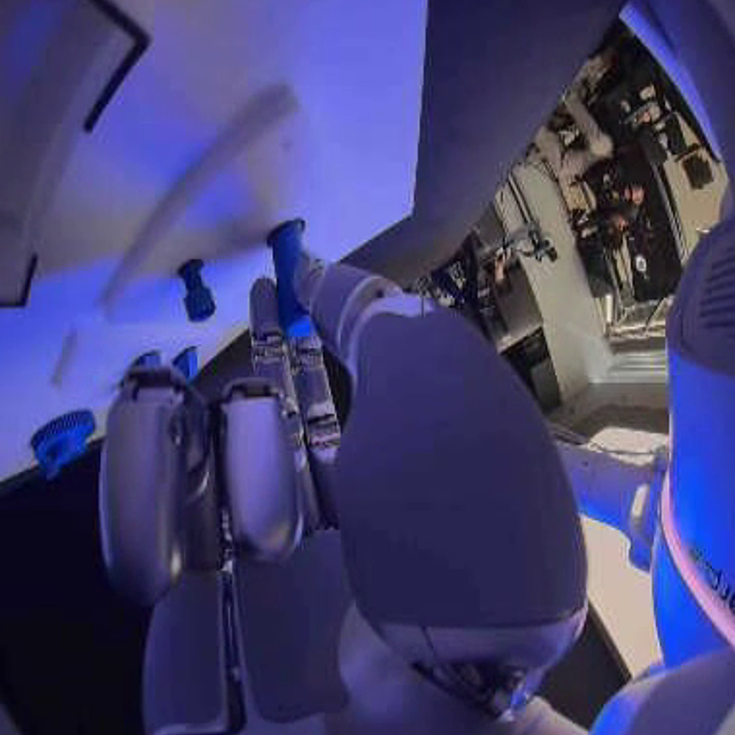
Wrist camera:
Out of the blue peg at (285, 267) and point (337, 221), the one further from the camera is point (337, 221).
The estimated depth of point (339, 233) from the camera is 17 cm.
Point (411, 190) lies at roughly 18 cm from the camera.
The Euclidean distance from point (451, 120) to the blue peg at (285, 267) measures 11 cm.
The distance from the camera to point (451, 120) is 12 cm.
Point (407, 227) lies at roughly 25 cm from the camera.
